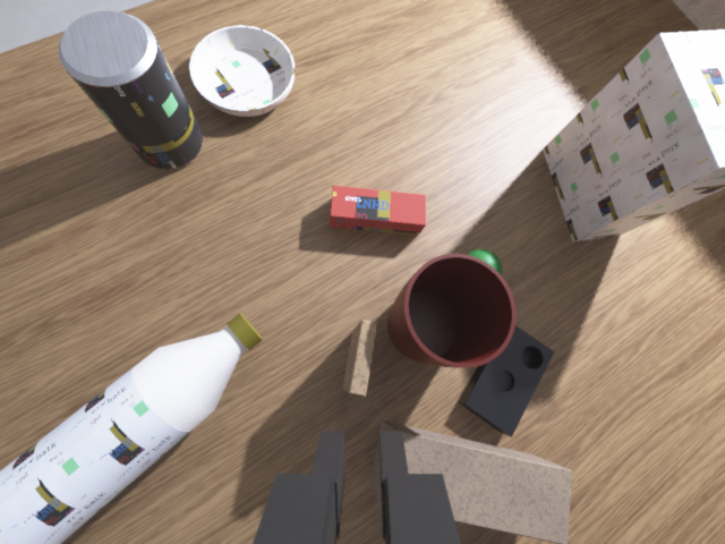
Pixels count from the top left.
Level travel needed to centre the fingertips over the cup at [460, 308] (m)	0.110
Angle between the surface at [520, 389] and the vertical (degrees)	89
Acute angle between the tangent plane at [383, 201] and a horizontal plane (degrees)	0
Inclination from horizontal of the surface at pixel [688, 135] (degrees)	90
